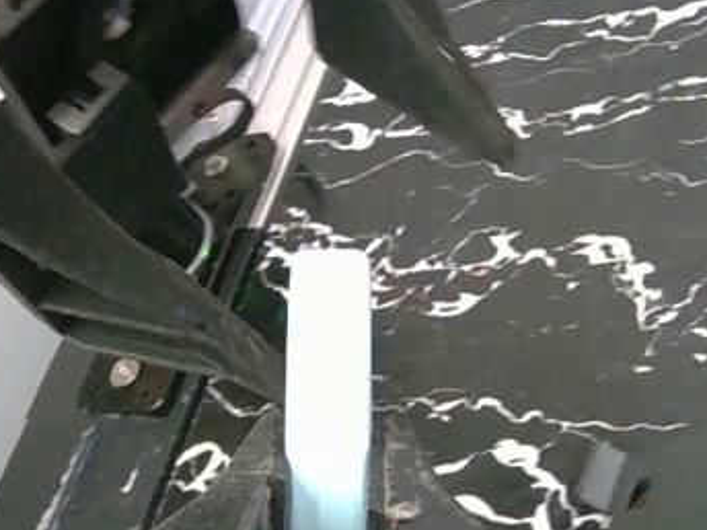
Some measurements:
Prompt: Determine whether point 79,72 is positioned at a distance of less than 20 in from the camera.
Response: Yes.

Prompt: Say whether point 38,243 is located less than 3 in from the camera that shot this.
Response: No.

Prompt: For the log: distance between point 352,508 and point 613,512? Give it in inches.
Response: My estimate is 9.2 in.

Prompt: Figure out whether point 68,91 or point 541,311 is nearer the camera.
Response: Point 68,91 is nearer.

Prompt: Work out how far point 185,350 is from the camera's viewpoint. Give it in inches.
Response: 9.5 in from the camera.

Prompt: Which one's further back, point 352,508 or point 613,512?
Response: Point 613,512 is the farther one.

